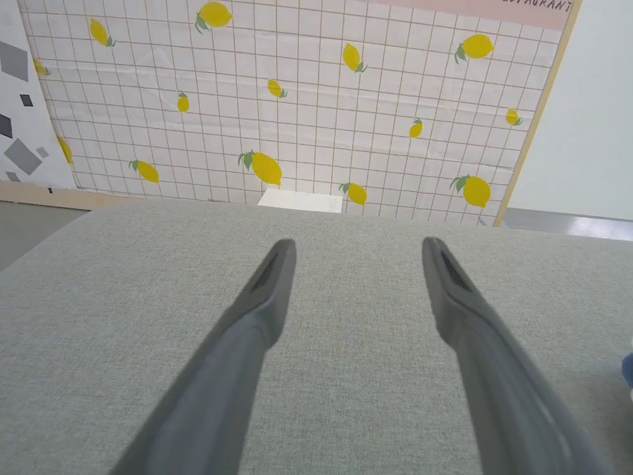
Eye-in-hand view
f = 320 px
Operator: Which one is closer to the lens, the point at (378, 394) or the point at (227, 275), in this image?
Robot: point at (378, 394)
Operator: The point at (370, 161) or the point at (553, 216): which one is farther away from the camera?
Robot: point at (553, 216)
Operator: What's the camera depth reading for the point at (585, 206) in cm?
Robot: 101.2
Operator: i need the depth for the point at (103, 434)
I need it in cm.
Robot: 18.2
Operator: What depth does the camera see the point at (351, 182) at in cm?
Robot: 88.8
